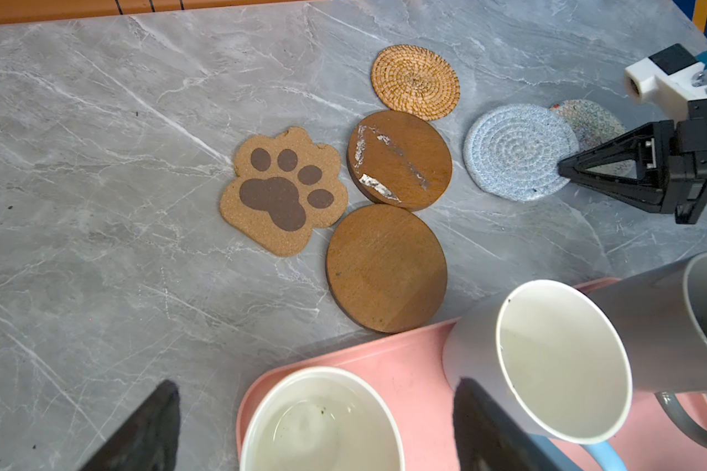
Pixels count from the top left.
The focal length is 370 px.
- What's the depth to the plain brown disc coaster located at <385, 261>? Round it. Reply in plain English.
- It's 33 cm away.
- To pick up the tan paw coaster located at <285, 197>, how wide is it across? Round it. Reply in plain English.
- roughly 11 cm
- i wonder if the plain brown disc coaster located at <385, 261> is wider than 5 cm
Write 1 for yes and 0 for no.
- 1
